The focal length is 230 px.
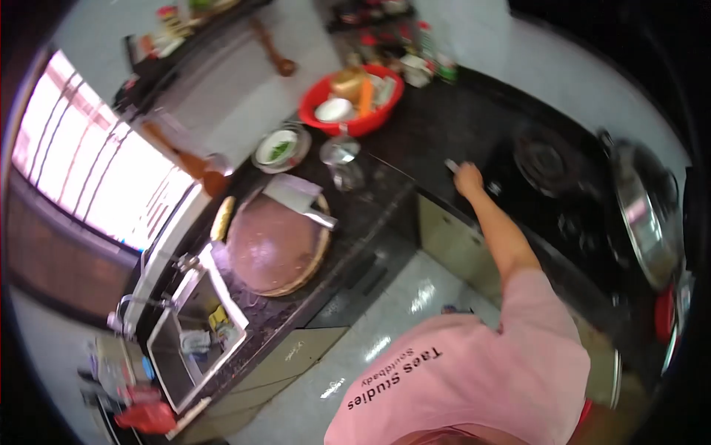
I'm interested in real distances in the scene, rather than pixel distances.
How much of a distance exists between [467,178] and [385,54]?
2.165 feet

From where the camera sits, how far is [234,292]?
66.5 centimetres

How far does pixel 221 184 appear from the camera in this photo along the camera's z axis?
71.5cm

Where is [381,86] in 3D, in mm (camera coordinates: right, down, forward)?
(109, -484, 737)

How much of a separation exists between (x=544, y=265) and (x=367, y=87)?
76.3 centimetres

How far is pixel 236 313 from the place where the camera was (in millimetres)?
623

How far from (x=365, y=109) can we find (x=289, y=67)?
0.33m

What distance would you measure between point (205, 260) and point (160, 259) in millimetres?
223

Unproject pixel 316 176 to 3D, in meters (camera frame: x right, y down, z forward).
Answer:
(-0.121, -0.140, 0.760)

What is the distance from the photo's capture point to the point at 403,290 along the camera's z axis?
125.4 centimetres

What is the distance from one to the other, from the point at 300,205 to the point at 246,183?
0.923 ft

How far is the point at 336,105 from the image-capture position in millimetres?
673

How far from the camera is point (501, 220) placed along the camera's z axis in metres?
0.37

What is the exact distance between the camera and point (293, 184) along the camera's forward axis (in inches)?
28.22

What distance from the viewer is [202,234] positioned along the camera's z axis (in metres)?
0.78

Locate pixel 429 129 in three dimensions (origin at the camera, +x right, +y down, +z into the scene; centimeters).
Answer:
(27.1, -31.4, 73.0)

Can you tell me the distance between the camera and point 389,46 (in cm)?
72.9

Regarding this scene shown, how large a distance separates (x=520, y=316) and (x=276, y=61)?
0.92 meters
